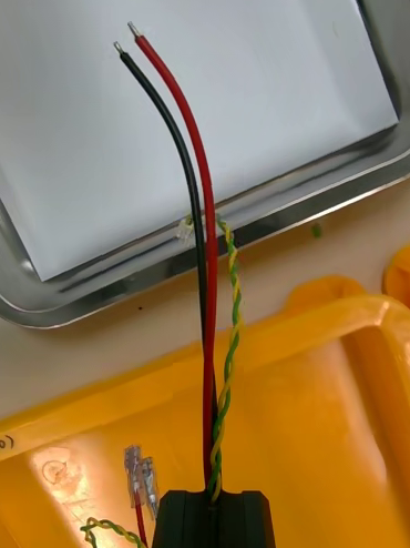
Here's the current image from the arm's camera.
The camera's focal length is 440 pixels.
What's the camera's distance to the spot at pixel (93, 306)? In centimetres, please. 23.0
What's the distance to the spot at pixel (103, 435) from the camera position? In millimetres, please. 278
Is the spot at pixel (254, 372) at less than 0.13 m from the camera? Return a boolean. False
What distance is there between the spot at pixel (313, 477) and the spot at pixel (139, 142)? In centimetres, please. 23.2
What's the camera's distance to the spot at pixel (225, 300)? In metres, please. 0.256
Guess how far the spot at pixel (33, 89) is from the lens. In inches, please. 9.2
